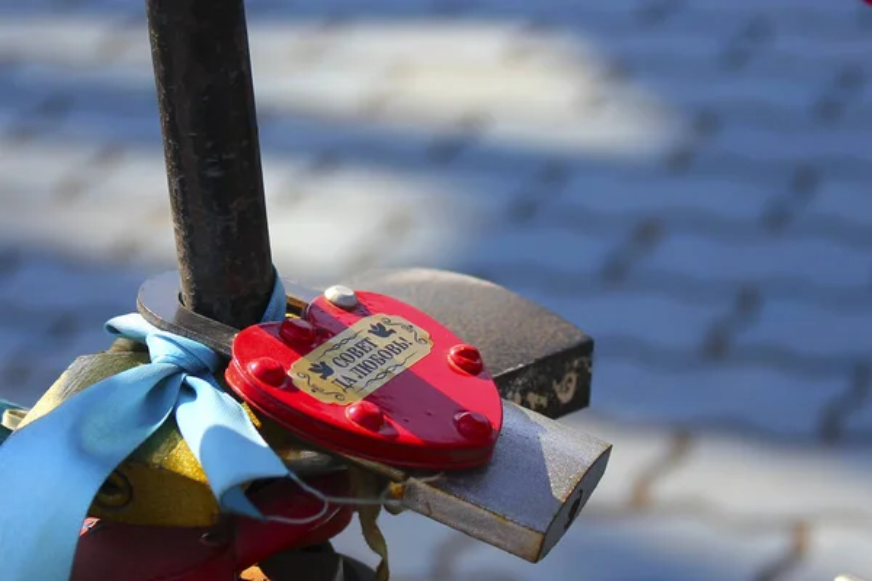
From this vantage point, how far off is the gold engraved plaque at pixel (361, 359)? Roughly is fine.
The camera sees the gold engraved plaque at pixel (361, 359) at a depth of 20 in.
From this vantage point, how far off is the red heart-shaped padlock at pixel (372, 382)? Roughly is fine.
The camera sees the red heart-shaped padlock at pixel (372, 382) at a depth of 20 in.
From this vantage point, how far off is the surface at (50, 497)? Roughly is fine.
The camera sees the surface at (50, 497) at a depth of 19 in.
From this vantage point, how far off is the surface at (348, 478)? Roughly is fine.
The camera sees the surface at (348, 478) at a depth of 20 in.
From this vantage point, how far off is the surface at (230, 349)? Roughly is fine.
The camera sees the surface at (230, 349) at a depth of 20 in.
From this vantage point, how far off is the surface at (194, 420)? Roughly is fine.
The camera sees the surface at (194, 420) at a depth of 19 in.
